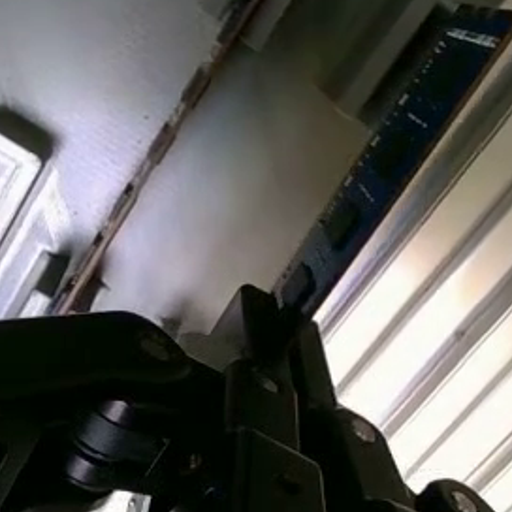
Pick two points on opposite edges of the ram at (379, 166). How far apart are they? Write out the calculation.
Physical size ≈ 6.4 cm
Edge pixels: (282, 304), (492, 8)
Apparent size = √((492 − 282)² + (304 − 8)²) = 363 px
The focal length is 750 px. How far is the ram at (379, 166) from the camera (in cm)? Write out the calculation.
Distance = focal length × physical size ÷ apparent size = 750 × 6.4 ÷ 363 = 13.2 cm
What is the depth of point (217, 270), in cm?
20.4
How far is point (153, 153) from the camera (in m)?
0.184
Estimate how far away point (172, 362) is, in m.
0.114
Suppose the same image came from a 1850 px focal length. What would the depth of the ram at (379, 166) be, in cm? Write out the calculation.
Distance = focal length × physical size ÷ apparent size = 1850 × 6.4 ÷ 363 = 32.6 cm
